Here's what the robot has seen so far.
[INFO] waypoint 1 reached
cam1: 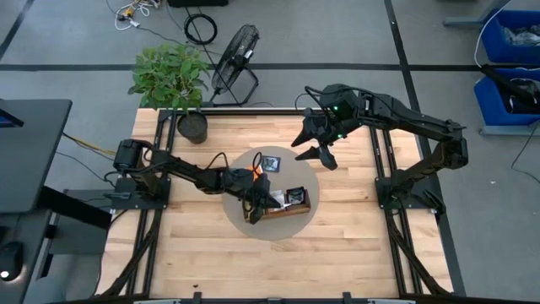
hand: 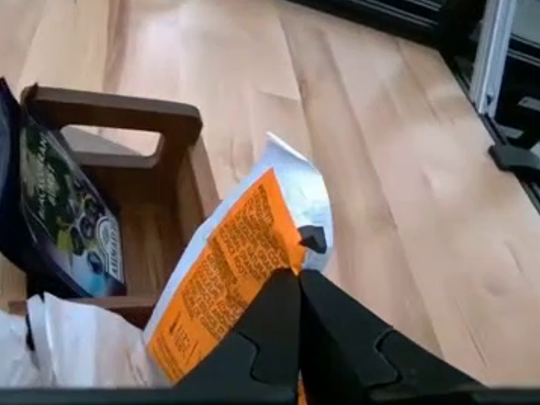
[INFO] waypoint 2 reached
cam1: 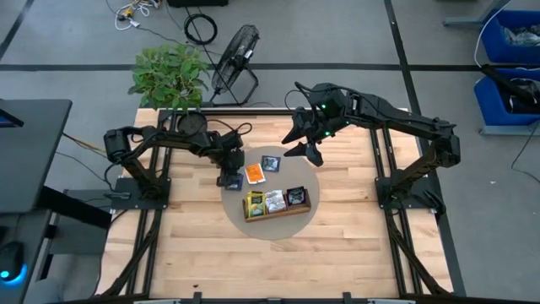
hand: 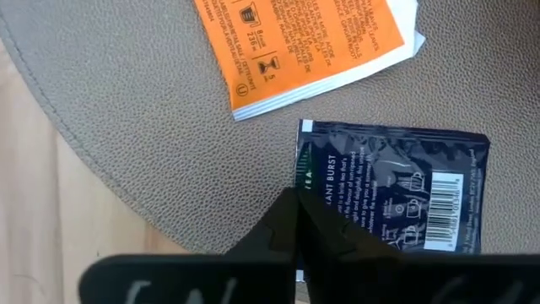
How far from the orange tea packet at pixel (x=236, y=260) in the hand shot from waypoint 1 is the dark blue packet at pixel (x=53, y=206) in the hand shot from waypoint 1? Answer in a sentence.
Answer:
A straight line from the dark blue packet at pixel (x=53, y=206) in the hand shot from waypoint 1 to the orange tea packet at pixel (x=236, y=260) in the hand shot from waypoint 1 would be 7.0 cm long.
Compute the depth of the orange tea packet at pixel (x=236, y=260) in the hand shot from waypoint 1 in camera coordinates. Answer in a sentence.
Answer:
Looking through the camera, the orange tea packet at pixel (x=236, y=260) in the hand shot from waypoint 1 is about 12.2 cm away.
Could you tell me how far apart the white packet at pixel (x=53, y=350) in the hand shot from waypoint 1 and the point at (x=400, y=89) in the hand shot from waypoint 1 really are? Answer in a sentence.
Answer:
distance from the white packet at pixel (x=53, y=350) in the hand shot from waypoint 1 to the point at (x=400, y=89) in the hand shot from waypoint 1 is roughly 39.5 cm
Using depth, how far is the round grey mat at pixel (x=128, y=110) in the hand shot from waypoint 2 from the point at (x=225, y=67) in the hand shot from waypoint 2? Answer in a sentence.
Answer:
distance from the round grey mat at pixel (x=128, y=110) in the hand shot from waypoint 2 to the point at (x=225, y=67) in the hand shot from waypoint 2 is roughly 4.0 cm
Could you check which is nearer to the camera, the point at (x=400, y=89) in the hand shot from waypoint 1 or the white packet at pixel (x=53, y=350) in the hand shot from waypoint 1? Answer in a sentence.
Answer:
Of the point at (x=400, y=89) in the hand shot from waypoint 1 and the white packet at pixel (x=53, y=350) in the hand shot from waypoint 1, the lower depth value goes to the white packet at pixel (x=53, y=350) in the hand shot from waypoint 1.
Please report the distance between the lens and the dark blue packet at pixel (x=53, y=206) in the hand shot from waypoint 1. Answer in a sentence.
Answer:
Looking through the camera, the dark blue packet at pixel (x=53, y=206) in the hand shot from waypoint 1 is about 15.4 cm away.
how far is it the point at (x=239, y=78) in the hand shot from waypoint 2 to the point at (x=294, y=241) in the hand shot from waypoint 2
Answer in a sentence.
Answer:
The real-world distance between the point at (x=239, y=78) in the hand shot from waypoint 2 and the point at (x=294, y=241) in the hand shot from waypoint 2 is approximately 6.3 cm.
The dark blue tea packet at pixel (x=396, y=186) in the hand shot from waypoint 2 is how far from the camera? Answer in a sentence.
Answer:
The scene depth at the dark blue tea packet at pixel (x=396, y=186) in the hand shot from waypoint 2 is 10.7 cm.
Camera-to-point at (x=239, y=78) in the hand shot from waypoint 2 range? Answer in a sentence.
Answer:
The distance from the camera to the point at (x=239, y=78) in the hand shot from waypoint 2 is 10.2 cm.
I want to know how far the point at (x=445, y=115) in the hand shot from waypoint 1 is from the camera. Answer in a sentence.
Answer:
The scene depth at the point at (x=445, y=115) in the hand shot from waypoint 1 is 44.4 cm.
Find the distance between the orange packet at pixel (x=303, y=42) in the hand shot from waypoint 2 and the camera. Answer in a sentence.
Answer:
The orange packet at pixel (x=303, y=42) in the hand shot from waypoint 2 lies at roughly 10.3 cm from the camera.
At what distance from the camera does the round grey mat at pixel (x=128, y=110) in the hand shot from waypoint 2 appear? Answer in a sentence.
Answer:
The estimated depth of the round grey mat at pixel (x=128, y=110) in the hand shot from waypoint 2 from the camera is 10.2 cm.
